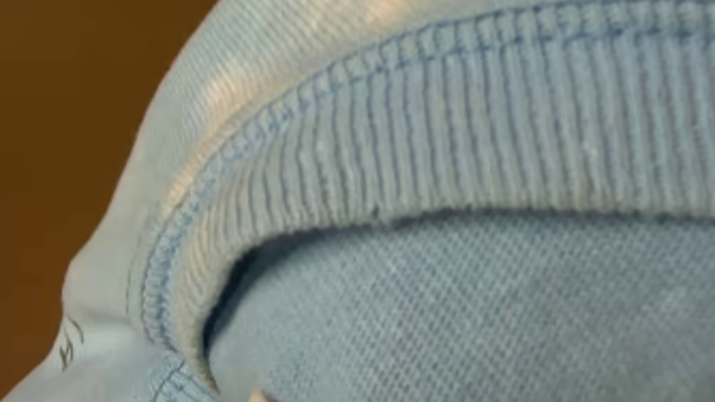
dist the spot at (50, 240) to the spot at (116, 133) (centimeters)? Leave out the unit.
7.8
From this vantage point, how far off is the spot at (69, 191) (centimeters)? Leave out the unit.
31.5
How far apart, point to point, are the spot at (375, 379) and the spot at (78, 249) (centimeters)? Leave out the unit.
31.1
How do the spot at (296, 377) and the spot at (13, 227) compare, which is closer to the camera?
spot at (296, 377)
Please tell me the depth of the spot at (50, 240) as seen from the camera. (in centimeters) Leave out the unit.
33.7
